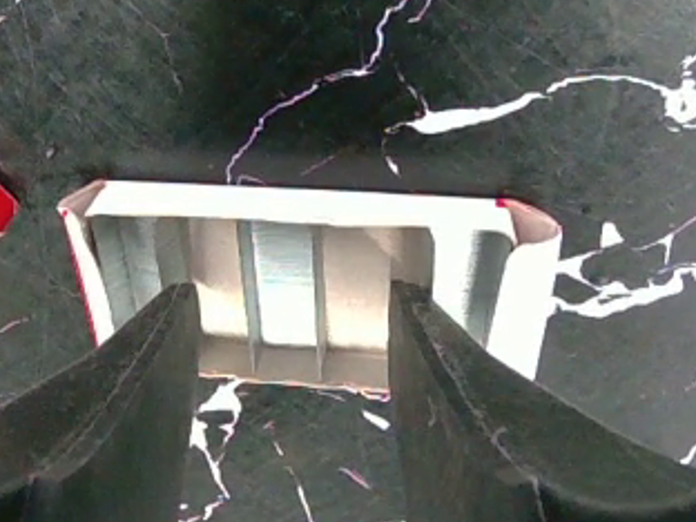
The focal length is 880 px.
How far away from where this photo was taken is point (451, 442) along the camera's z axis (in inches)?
3.57

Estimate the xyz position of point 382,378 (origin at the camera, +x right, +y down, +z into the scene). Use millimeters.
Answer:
(6, 22, 168)

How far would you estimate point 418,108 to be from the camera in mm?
132

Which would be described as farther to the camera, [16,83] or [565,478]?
[16,83]

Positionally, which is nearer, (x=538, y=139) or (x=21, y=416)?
(x=21, y=416)

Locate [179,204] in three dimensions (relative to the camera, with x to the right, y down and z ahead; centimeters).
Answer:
(-2.8, -1.0, 14.5)

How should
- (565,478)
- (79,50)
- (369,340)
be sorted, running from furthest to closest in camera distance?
(369,340) → (79,50) → (565,478)

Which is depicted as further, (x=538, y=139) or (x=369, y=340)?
(x=369, y=340)

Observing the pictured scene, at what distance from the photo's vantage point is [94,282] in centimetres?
14.8

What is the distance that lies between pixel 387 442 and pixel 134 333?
0.262 feet

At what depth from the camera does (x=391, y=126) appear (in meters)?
0.135

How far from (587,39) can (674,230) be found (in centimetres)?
3.7

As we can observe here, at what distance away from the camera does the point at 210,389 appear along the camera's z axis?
0.179 metres

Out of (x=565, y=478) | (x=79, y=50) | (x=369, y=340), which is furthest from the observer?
(x=369, y=340)

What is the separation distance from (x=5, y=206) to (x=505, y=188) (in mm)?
85

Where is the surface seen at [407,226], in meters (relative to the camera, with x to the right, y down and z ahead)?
(0.010, -0.006, 0.144)

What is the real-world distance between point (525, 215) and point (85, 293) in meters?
0.075

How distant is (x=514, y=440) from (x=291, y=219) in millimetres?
68

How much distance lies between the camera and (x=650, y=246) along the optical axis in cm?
14.4

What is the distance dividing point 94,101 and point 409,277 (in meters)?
0.061

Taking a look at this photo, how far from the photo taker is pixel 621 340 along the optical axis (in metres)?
0.158

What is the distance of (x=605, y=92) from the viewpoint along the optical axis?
0.417 ft

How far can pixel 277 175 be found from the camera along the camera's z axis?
0.469 feet
